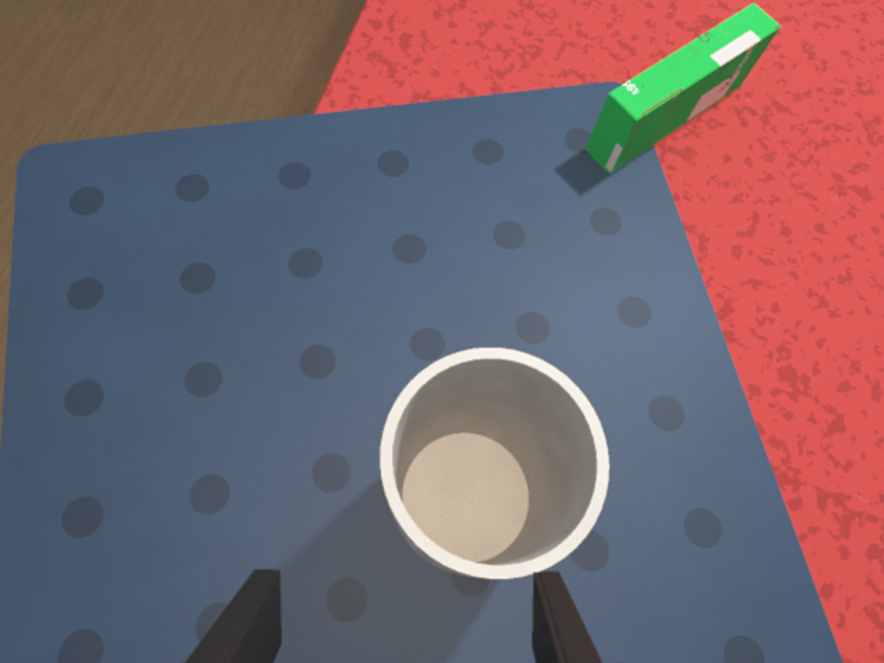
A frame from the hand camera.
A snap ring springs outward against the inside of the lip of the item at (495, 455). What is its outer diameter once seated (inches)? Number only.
2.7
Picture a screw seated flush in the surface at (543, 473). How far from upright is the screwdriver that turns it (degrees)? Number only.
88
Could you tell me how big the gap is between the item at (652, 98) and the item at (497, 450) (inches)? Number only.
6.9
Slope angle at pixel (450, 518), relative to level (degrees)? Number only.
0
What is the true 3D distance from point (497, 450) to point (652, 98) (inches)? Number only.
8.2
